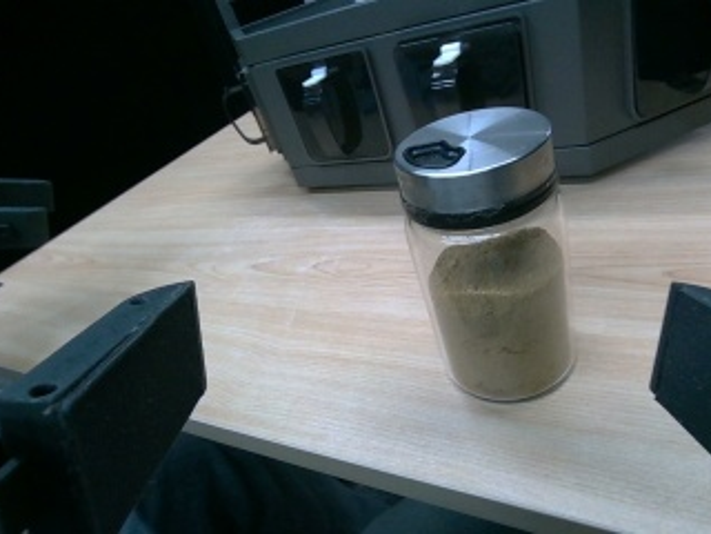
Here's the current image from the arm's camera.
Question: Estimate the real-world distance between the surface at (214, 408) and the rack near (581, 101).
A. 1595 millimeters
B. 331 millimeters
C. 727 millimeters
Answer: B.

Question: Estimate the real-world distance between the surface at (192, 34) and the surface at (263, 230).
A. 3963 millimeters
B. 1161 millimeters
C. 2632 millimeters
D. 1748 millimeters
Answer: B.

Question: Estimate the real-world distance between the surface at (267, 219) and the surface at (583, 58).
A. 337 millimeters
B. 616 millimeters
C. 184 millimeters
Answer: A.

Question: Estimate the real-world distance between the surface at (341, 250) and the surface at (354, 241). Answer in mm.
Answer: 15 millimeters.

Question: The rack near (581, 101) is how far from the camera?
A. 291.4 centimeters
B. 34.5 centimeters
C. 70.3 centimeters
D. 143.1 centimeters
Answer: B.

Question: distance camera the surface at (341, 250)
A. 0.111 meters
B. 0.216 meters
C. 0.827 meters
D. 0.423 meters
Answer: D.

